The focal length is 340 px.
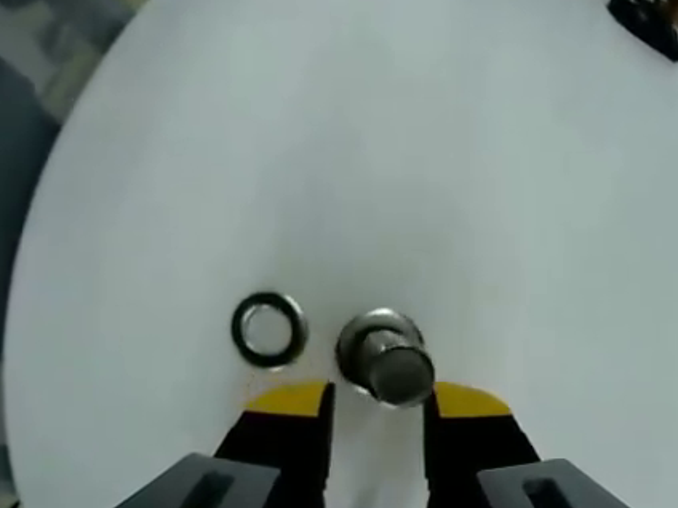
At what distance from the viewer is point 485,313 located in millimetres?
143

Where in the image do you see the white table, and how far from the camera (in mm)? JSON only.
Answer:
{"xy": [483, 133], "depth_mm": 159}

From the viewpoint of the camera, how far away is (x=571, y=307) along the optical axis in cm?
14.2

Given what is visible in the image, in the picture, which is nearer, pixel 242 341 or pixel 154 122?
pixel 242 341

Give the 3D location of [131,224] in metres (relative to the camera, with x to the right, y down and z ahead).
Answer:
(-0.111, -0.014, 0.156)

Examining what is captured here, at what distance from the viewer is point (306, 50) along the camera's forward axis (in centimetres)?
17.2

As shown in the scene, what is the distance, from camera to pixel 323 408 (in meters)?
0.088

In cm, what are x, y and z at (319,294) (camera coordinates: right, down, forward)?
(-0.9, 1.8, 14.8)

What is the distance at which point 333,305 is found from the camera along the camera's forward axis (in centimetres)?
14.6

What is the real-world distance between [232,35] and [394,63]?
10.6cm

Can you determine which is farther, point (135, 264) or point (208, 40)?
point (208, 40)

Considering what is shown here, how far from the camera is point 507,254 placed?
148 millimetres

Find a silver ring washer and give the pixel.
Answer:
(271, 329)

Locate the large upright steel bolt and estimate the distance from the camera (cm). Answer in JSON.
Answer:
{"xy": [387, 357], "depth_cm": 8.1}

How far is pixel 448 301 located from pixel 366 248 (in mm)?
44

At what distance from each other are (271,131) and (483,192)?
0.364 ft

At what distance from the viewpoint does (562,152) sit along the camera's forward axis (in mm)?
156

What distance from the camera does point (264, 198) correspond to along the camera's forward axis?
0.512 ft

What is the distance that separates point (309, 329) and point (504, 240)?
0.328 ft
